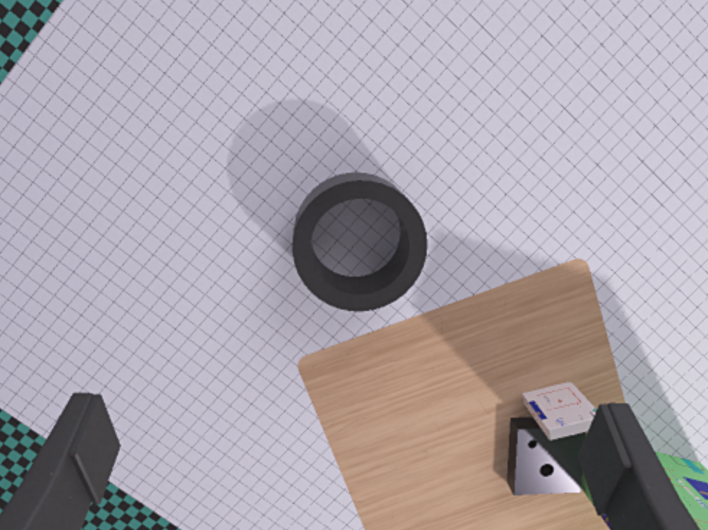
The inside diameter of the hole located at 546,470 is 1.3 centimetres.
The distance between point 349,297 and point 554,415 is 20.4 centimetres.
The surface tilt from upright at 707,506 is 0°.
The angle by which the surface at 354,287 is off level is 89°.
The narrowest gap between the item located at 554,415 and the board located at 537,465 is 1.4 centimetres.
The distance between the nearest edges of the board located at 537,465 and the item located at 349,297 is 17.6 centimetres.
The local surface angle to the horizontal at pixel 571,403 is 90°.
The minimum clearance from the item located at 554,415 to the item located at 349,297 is 16.4 centimetres.
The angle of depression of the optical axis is 73°.
